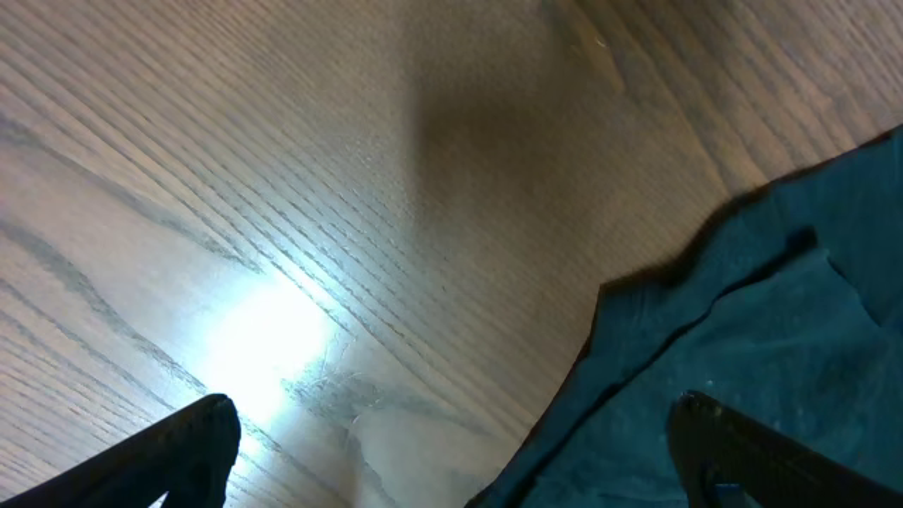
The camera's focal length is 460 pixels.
> Which way is the fabric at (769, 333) from the gripper, left or right?
Right
> How much approach distance remains between the fingertips and the fabric? No need to be exact.
About 14 centimeters
